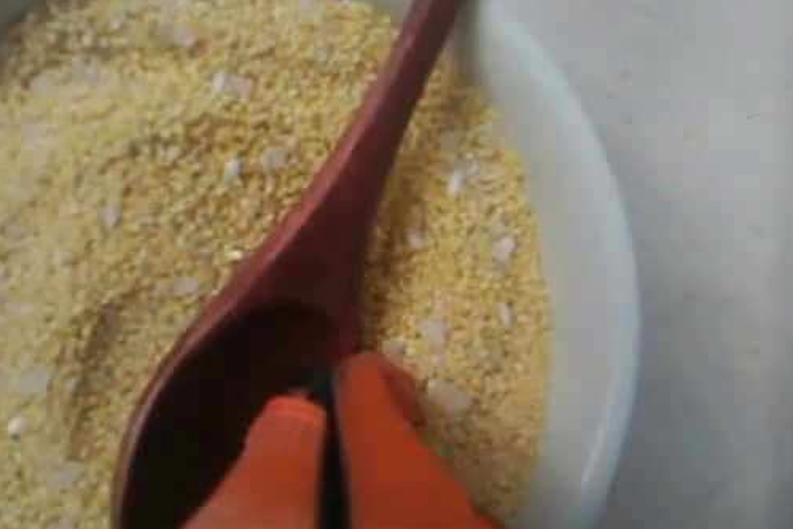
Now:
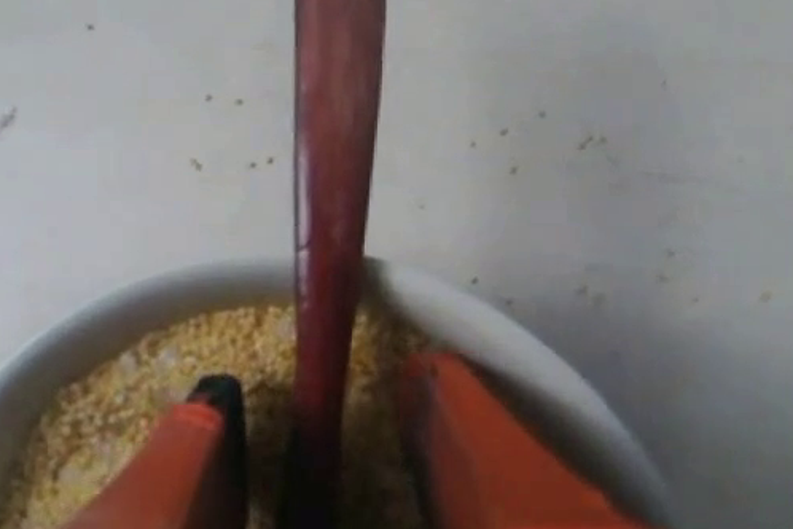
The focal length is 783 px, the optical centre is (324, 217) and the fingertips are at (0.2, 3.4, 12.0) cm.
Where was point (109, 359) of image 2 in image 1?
out of view
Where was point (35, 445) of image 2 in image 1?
[10, 45]
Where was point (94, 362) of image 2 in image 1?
out of view
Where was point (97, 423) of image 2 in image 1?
[86, 42]
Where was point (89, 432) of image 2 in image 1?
[74, 50]
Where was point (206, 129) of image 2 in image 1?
out of view
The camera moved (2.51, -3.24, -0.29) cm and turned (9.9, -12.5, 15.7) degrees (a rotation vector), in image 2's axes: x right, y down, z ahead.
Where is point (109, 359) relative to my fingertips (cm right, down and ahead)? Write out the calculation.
In image 1: out of view, so can't triangulate
Depth ≈ 13.2 cm
Right of the camera = (x − centre x) × depth ÷ focal length = (109 − 324) × 13.2 ÷ 783 = -3.6 cm
Down from the camera = (y − centre y) × depth ÷ focal length = (359 − 217) × 13.2 ÷ 783 = 2.4 cm
Offset = (right, down, depth) − fingertips = (-3.6, 2.4, 13.2) − (0.2, 3.4, 12.0) = (-3.8, -1.0, 1.2) cm
Is that point where the fingertips would close? no
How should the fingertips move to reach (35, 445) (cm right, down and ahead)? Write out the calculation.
In image 1: (10, 45)
Lens distortion: small
Without the rotation = (10, 45) rotated by (-9.9, 12.5, -15.7) degrees = (183, 250)
Shift in y = 250 − 445 = -195 px
Pixels from centre = 250 − 217 = 33 px
Depth = (focal length × move down − pixels from centre × move ahead) ÷ shift = (783 × (-3.24) − 33 × (-0.29)) ÷ (-195) = (-2536.92 − (-9.57)) ÷ (-195) = -2527.35 ÷ (-195) = 13.0 cm
Right of the camera = (x − centre x) × depth ÷ focal length = (35 − 324) × 13.0 ÷ 783 = -4.8 cm
Down from the camera = (y − centre y) × depth ÷ focal length = (445 − 217) × 13.0 ÷ 783 = 3.8 cm
Offset = (right, down, depth) − fingertips = (-4.8, 3.8, 13.0) − (0.2, 3.4, 12.0) = (-5.0, 0.4, 1.0) cm
Is that point where the fingertips would close? maybe
